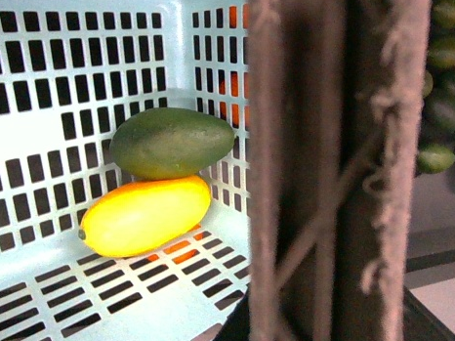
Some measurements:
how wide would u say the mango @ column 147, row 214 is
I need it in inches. 2in
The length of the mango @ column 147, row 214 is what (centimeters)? 10cm
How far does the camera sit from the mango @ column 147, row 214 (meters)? 0.29m
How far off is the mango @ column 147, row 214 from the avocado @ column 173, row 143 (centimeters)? 6cm
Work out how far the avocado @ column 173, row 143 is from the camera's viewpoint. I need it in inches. 11in
